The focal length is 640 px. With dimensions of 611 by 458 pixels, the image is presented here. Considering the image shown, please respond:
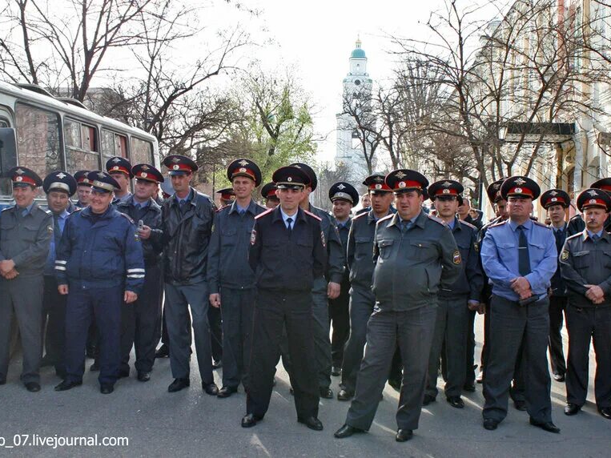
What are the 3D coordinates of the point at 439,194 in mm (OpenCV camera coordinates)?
(1327, -346, 6376)

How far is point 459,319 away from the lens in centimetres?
614

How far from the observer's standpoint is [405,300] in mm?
4931

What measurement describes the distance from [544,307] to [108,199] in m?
4.17

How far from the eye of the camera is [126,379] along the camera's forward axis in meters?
6.56

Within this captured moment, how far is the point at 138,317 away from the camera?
680cm

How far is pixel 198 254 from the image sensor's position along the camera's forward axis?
625cm

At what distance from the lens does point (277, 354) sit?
5.25 m

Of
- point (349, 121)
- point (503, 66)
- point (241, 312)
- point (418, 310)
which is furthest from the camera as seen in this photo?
point (349, 121)

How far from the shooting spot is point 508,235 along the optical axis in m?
5.56

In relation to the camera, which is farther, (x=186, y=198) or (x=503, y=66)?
(x=503, y=66)

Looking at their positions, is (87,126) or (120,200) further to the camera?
(87,126)

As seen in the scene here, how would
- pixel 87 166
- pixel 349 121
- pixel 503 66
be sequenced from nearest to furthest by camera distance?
pixel 87 166, pixel 503 66, pixel 349 121

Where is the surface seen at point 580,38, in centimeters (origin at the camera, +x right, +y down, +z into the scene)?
(552, -381, 1290)

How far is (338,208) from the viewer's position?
7.31 m

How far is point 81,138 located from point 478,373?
6.39m

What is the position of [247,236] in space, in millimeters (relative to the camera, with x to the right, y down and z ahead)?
(-555, 72, 6090)

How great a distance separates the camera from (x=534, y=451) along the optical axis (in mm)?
4785

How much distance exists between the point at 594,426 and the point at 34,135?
6.96 metres

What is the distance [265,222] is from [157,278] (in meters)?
2.14

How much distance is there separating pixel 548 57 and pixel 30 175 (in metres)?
11.8

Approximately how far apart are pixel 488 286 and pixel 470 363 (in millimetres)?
821
